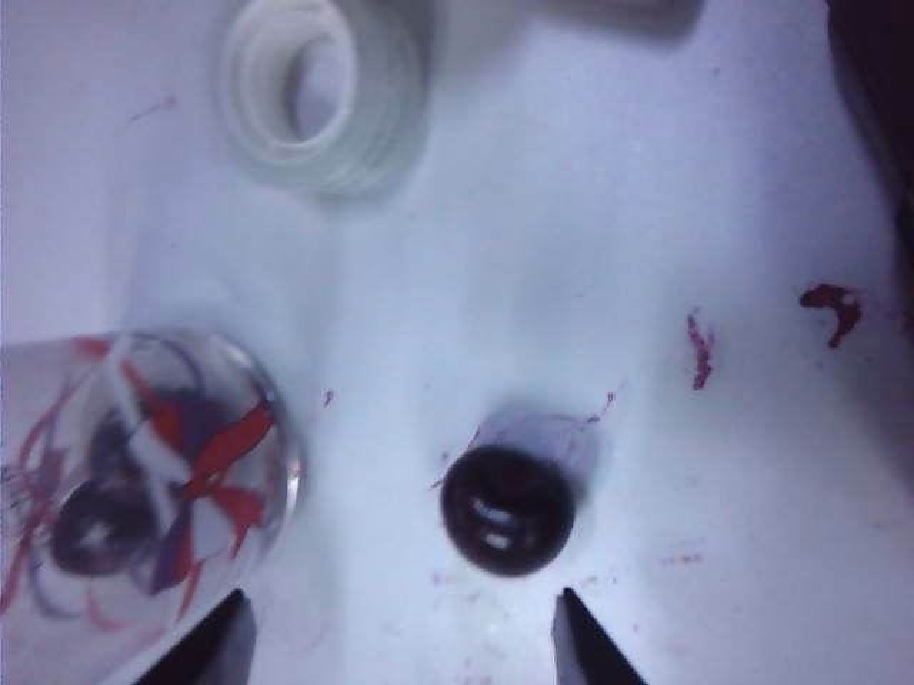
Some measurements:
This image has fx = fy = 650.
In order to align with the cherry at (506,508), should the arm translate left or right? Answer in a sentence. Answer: Aligning the TCP with the cherry at (506,508) requires a shift to the right.
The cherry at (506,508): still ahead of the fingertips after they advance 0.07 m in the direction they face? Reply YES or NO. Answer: NO.
